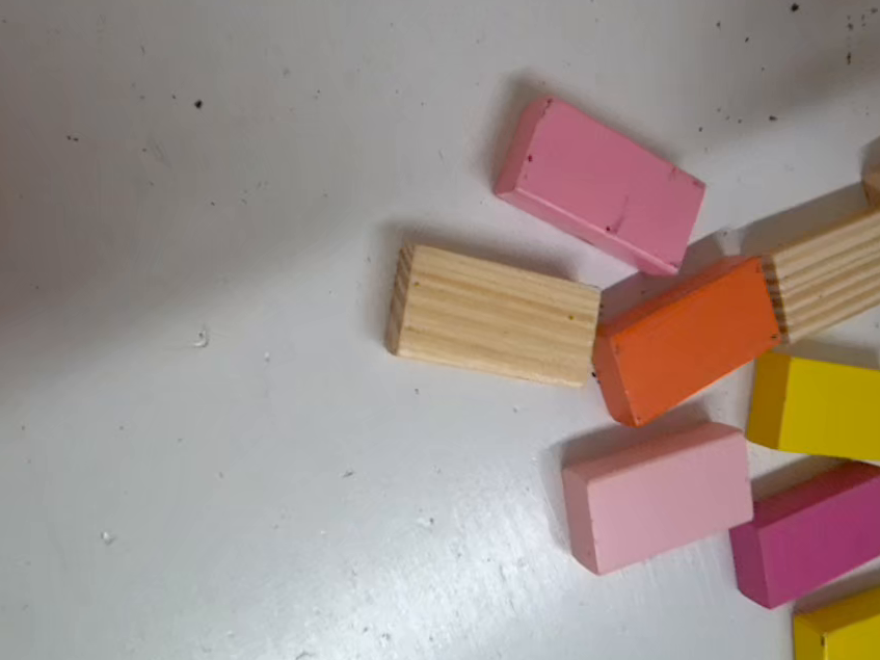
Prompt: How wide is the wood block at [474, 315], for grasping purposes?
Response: 2.8 cm

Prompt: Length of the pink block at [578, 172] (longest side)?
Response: 6.2 cm

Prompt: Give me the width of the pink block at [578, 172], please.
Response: 3.0 cm

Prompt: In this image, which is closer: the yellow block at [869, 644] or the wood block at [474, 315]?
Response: the wood block

